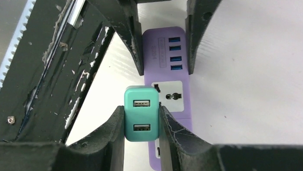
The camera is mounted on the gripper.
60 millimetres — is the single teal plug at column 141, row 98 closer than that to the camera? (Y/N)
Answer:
N.
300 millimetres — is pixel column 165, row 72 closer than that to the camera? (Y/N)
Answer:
Y.
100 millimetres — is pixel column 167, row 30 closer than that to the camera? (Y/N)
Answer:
N.
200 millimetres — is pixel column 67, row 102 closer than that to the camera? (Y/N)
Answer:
N.
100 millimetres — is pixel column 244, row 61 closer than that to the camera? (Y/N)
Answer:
N.
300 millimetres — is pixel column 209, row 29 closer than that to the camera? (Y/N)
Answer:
Y.
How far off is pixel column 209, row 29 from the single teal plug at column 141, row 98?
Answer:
151 millimetres.
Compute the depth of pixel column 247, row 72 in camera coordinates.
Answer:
231 millimetres.
